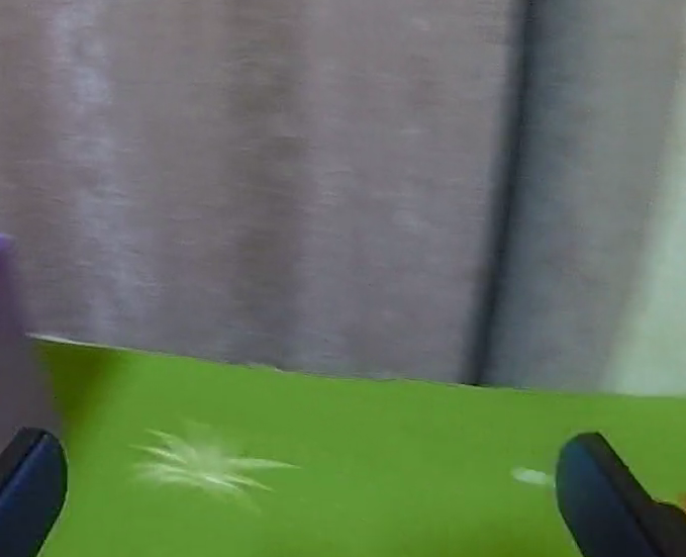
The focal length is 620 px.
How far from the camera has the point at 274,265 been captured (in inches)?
22.35

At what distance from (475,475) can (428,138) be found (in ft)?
0.925

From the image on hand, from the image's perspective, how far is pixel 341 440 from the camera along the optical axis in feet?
1.145

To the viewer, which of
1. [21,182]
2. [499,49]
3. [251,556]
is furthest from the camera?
[21,182]

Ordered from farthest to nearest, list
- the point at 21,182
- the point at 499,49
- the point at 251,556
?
the point at 21,182 > the point at 499,49 > the point at 251,556

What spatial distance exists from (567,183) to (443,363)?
21.0 centimetres

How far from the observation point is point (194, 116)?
1.628 ft

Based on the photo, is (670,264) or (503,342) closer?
(670,264)

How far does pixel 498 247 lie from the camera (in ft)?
1.752

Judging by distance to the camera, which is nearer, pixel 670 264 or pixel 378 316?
pixel 670 264

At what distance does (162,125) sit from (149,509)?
1.082 ft

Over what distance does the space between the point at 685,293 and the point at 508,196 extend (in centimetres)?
21.8

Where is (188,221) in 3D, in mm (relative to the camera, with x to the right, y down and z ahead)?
(-138, -51, 545)

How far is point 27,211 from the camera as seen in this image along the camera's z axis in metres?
0.566

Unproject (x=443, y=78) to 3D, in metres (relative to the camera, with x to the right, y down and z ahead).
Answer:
(0.080, -0.158, 0.473)

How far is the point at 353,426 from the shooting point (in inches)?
14.13

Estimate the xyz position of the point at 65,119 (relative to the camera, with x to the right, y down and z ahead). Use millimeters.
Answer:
(-253, -145, 518)

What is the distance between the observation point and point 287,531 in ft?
0.967

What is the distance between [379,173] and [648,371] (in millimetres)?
280

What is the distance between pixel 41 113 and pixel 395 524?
46.7cm

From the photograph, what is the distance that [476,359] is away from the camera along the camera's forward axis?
1.968 feet

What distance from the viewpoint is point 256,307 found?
1.927 ft

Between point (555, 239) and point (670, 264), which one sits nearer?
point (670, 264)
